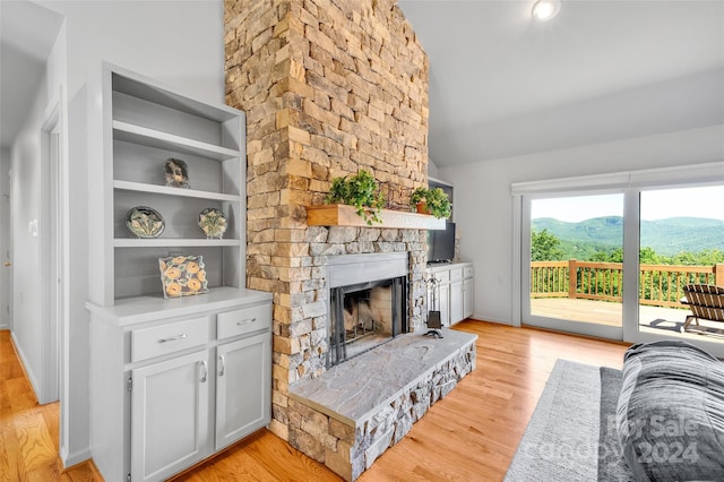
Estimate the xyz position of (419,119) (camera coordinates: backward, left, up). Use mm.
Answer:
(-3506, -603, 1283)

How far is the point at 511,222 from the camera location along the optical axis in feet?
15.7

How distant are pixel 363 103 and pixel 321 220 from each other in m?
1.19

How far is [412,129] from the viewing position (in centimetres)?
339

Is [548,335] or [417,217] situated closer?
[417,217]

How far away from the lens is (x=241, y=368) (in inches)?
79.6

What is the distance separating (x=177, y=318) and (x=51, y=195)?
70.2 inches

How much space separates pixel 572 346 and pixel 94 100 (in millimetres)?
4908

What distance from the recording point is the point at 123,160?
6.75 ft

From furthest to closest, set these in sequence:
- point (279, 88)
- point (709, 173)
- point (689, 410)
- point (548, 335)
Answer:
point (548, 335), point (709, 173), point (279, 88), point (689, 410)

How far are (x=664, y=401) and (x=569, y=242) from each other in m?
3.92

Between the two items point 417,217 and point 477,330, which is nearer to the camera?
point 417,217

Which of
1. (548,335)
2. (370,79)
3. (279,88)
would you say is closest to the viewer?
(279,88)

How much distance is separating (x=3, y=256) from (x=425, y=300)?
560 centimetres

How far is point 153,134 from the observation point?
1911 millimetres

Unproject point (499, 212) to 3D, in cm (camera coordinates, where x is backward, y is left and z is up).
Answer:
(-491, -203, 43)

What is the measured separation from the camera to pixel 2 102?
303 cm

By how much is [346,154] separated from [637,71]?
10.0 ft

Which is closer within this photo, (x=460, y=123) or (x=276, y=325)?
(x=276, y=325)

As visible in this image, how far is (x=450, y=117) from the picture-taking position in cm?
440

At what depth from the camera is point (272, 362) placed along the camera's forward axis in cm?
221

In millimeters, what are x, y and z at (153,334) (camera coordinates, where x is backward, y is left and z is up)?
(-1648, 1035, -463)

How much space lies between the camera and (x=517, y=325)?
475 centimetres
